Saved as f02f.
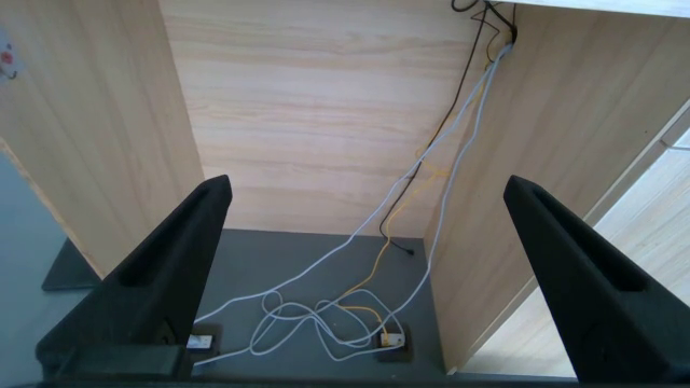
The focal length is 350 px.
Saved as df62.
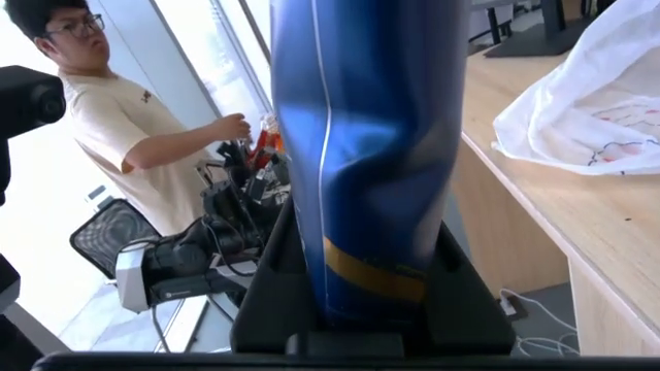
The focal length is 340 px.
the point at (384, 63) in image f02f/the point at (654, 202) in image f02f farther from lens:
the point at (384, 63) in image f02f
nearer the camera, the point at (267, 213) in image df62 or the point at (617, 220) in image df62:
the point at (617, 220) in image df62
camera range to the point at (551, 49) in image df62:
75.6 cm
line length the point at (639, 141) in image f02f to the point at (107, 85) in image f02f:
76.8 cm
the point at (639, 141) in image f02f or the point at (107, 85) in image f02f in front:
the point at (639, 141) in image f02f
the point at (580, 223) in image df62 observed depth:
33.1 cm
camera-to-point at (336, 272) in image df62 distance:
6.4 cm
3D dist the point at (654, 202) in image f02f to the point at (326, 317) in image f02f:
83.9 cm
